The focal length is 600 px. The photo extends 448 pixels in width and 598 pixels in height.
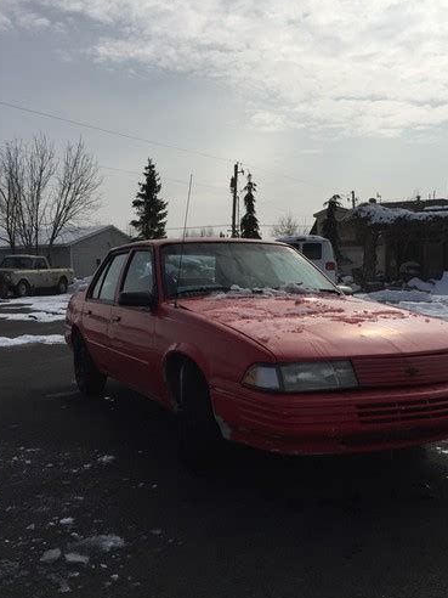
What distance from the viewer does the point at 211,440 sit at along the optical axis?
11.6 ft

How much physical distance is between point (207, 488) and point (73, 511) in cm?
76

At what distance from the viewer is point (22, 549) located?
2748 mm

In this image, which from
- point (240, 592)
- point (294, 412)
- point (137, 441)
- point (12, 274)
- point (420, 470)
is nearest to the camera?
point (240, 592)

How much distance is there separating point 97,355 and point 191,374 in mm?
2108

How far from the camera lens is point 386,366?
307cm

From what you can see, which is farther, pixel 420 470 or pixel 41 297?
pixel 41 297

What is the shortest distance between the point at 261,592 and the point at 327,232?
111ft

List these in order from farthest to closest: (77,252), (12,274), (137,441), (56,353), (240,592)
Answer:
(77,252), (12,274), (56,353), (137,441), (240,592)

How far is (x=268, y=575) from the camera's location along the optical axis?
8.13 feet

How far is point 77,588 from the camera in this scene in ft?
7.89

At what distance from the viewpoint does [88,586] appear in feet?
7.94

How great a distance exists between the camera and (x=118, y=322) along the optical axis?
4926mm

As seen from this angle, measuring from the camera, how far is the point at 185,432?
3.60m

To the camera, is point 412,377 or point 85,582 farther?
point 412,377

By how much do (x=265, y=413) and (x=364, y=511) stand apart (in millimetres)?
750

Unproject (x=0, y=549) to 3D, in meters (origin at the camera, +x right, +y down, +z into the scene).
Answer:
(-1.02, 1.15, 2.75)

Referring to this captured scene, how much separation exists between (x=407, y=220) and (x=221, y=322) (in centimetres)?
2290

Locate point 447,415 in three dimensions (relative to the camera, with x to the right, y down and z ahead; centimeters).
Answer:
(117, 61, 312)

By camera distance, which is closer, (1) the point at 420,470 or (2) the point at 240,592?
(2) the point at 240,592

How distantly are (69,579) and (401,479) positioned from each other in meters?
1.97

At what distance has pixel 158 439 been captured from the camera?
4499 mm

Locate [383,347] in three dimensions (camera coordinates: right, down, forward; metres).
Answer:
(0.84, 0.25, 3.15)
